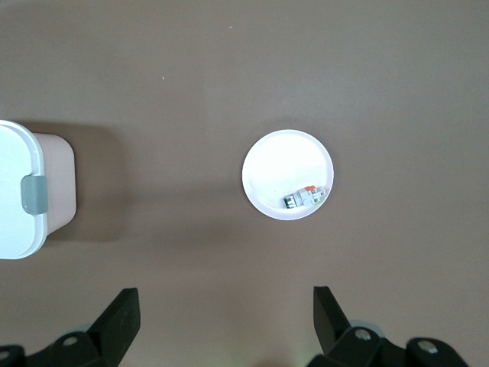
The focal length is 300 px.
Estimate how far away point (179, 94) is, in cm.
60.2
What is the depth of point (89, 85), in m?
0.61
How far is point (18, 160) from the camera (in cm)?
47.9
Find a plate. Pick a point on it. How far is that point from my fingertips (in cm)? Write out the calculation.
Where the fingertips would meet: at (226, 292), depth: about 16.4 cm
Plate: at (287, 160), depth: about 60.9 cm
Forward = object depth - fingertip depth = 60.9 - 16.4 = 44.5 cm
Right of the fingertips: about 9.6 cm
Down from the fingertips: about -10.9 cm
Distance = sqrt(forward^2 + right^2 + down^2) = sqrt(44.5^2 + 9.6^2 + (-10.9)^2) = 46.8 cm
